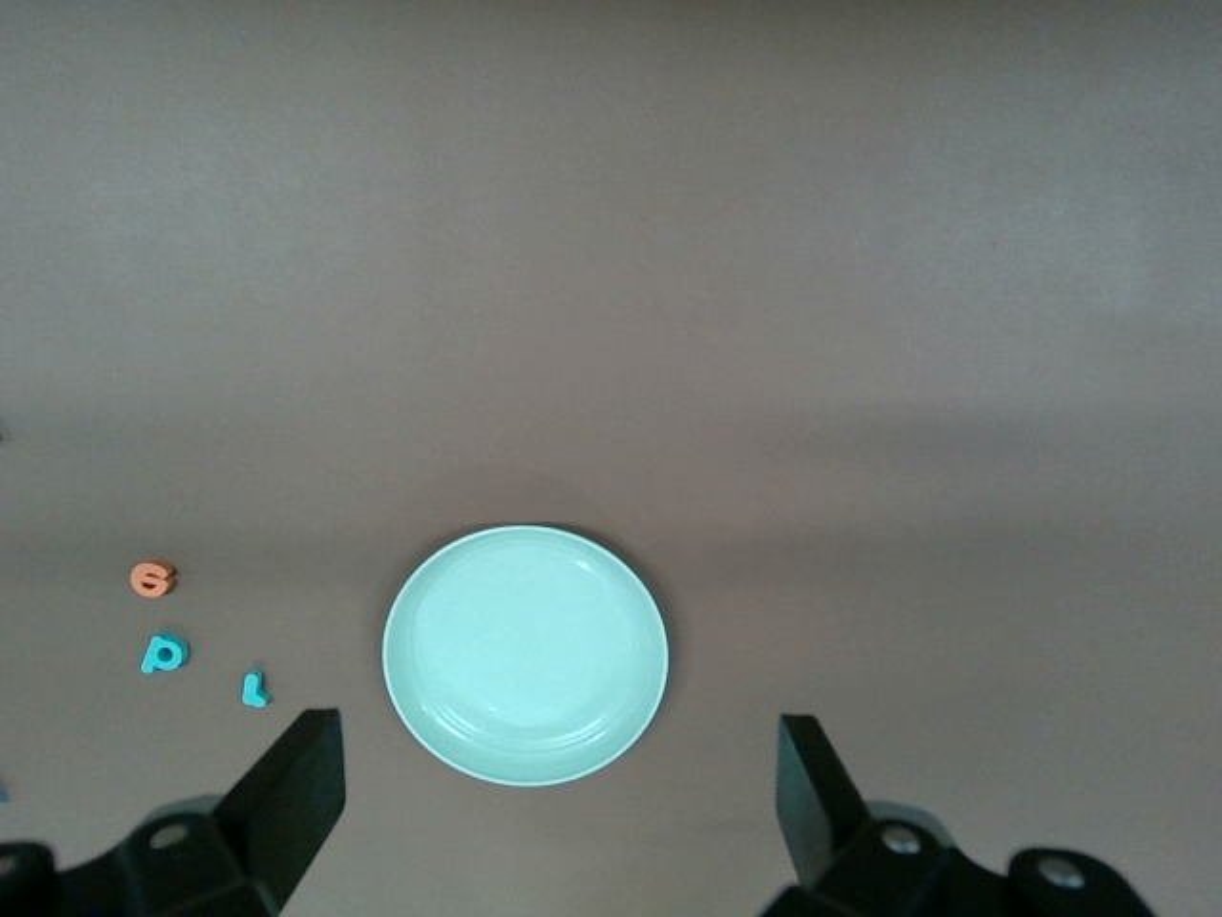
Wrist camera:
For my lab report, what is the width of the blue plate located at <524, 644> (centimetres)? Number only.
19.7
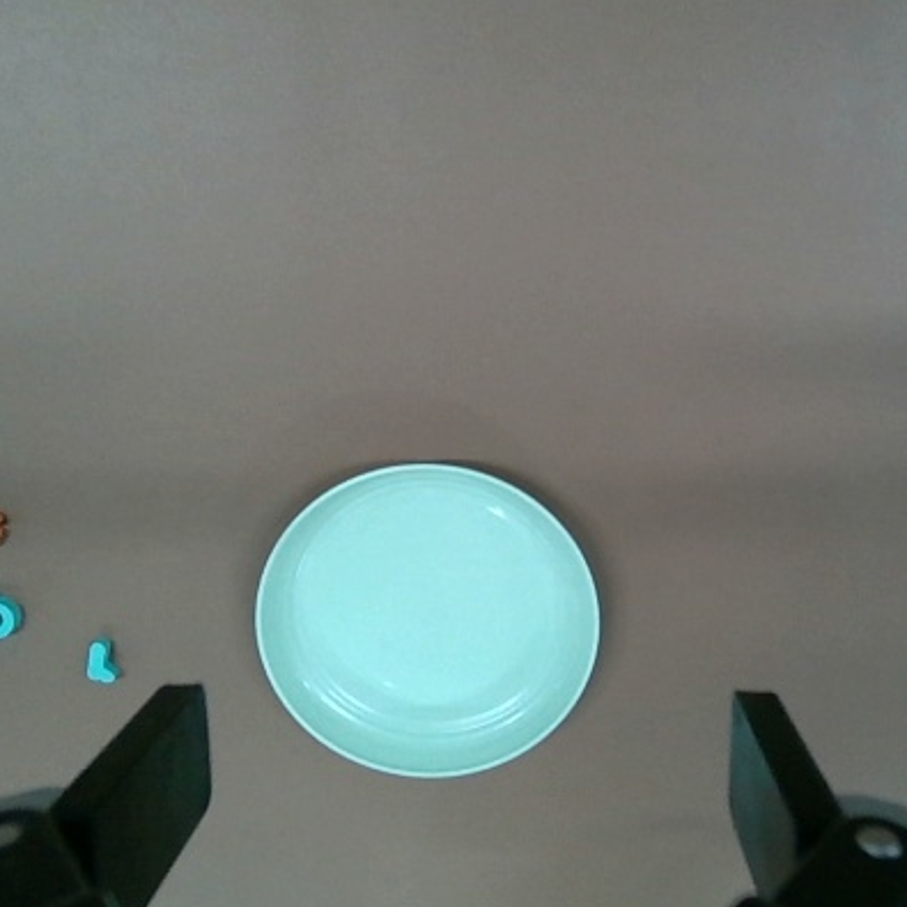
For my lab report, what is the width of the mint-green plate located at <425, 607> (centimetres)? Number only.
19.7
